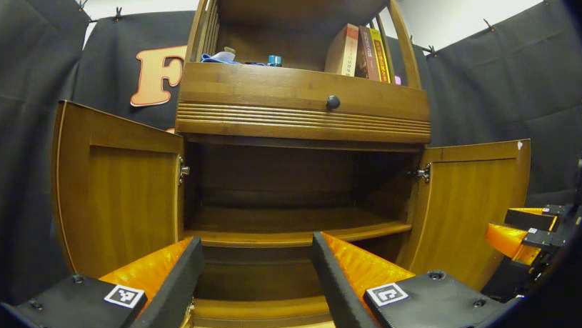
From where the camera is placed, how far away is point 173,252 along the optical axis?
116 millimetres

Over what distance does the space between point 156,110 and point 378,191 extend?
35.78 inches

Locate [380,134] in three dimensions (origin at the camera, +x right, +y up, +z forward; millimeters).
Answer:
(191, 63, 451)

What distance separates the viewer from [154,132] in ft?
0.886

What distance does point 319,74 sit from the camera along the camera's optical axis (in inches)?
16.75

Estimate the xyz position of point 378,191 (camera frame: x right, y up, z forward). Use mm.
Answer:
(280, -104, 694)

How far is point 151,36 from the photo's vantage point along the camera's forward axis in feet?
2.666

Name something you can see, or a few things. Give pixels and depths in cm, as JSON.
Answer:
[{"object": "wooden shoe cabinet", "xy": [299, 110], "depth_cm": 41.1}, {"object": "shelf", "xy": [291, 226], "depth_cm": 57.8}, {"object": "dark knob", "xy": [333, 101], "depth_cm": 41.6}]

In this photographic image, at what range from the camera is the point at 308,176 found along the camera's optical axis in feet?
2.623

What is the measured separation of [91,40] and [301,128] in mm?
1213

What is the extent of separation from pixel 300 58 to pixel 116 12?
118.2 centimetres

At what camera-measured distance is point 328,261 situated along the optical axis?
116 mm

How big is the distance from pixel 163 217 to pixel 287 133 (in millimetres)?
271

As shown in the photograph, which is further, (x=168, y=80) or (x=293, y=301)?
(x=168, y=80)

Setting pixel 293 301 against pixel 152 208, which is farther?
pixel 293 301

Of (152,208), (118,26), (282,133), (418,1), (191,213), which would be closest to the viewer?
(152,208)

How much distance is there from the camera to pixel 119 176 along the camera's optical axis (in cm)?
19.7

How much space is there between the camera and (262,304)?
0.587 metres
